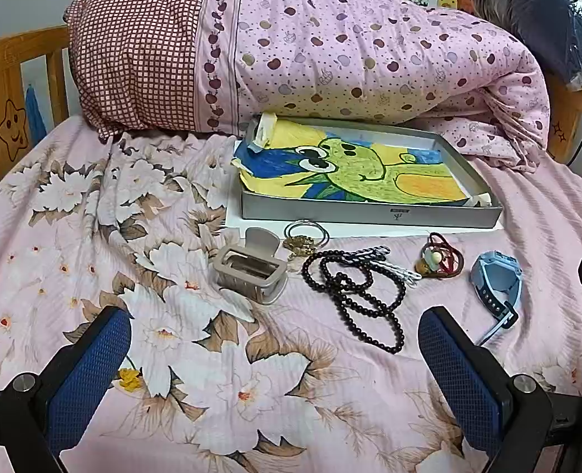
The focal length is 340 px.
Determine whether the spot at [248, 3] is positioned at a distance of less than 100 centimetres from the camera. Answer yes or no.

Yes.

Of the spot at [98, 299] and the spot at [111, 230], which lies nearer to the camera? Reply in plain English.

In the depth comparison of the spot at [98, 299] and the spot at [111, 230], the closer one is the spot at [98, 299].

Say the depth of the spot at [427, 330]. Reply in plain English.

The scene depth at the spot at [427, 330] is 10.4 centimetres.

